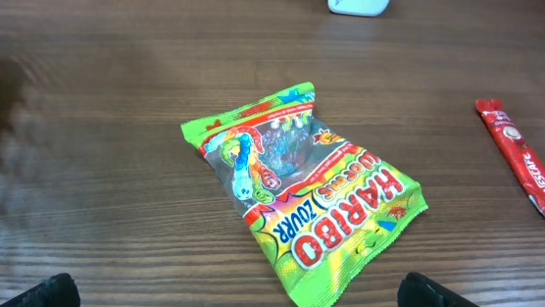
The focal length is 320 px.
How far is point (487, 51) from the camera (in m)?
0.443
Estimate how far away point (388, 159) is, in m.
0.310
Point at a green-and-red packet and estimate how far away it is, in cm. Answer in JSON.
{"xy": [326, 202], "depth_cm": 24.1}
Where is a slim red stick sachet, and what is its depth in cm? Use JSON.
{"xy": [536, 180], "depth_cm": 30.2}
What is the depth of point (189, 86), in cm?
34.1
